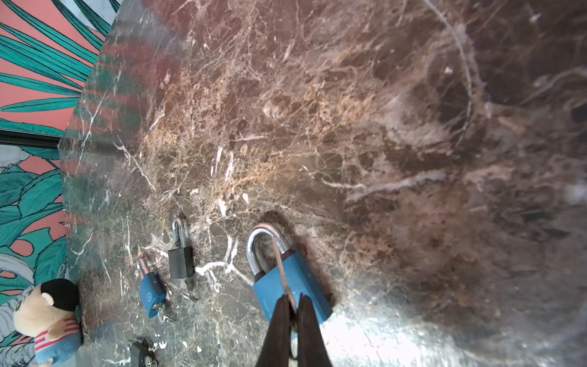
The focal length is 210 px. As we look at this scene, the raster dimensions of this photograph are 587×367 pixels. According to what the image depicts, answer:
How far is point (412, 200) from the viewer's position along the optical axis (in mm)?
101

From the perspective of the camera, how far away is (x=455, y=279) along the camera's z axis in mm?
92

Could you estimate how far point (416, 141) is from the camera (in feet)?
0.33

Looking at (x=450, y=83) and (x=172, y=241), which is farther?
(x=172, y=241)

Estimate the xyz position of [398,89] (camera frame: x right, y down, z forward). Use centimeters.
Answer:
(5.4, -4.8, 10.3)

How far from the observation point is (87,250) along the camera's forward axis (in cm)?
45.8

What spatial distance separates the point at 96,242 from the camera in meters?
0.41

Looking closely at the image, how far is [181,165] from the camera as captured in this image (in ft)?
0.73

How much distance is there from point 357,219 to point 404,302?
4.4cm

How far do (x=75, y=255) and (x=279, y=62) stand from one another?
2.301 feet

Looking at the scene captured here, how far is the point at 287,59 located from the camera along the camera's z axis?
14.1 cm

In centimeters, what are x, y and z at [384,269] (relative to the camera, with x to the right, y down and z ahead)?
(4.9, 3.9, 10.9)

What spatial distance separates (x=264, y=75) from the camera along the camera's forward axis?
0.501 feet

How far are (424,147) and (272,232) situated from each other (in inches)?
3.83

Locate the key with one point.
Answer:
[281,270]

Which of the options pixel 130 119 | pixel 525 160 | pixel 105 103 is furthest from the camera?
pixel 105 103

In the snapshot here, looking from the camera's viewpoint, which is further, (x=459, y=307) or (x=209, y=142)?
(x=209, y=142)

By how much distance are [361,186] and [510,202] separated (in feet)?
0.19
